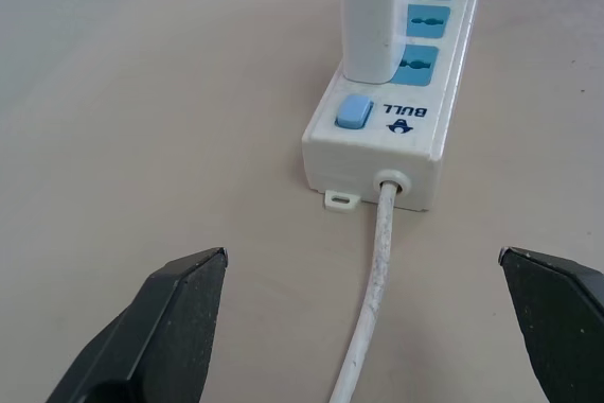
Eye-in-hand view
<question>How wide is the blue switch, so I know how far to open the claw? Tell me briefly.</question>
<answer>Just about 1.2 cm.</answer>
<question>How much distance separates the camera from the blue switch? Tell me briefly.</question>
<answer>Looks like 16.8 cm.</answer>
